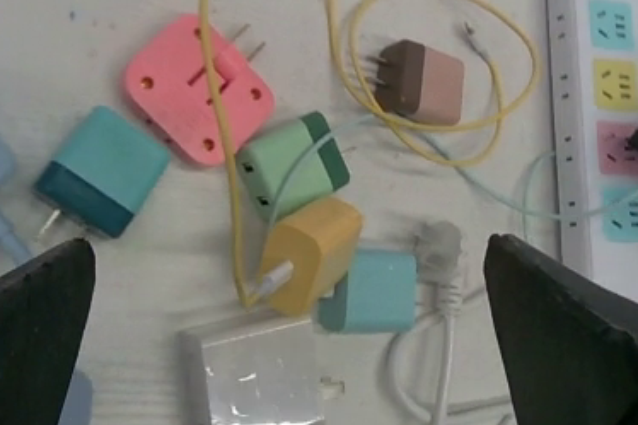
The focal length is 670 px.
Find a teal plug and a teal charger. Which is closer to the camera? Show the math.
Teal plug: at (372, 299), depth ≈ 32.9 cm
Teal charger: at (110, 163), depth ≈ 27.8 cm
Comparison: 27.8 < 32.9
Closer: teal charger
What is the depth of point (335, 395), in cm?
33.8
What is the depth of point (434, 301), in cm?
38.1
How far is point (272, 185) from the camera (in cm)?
31.4
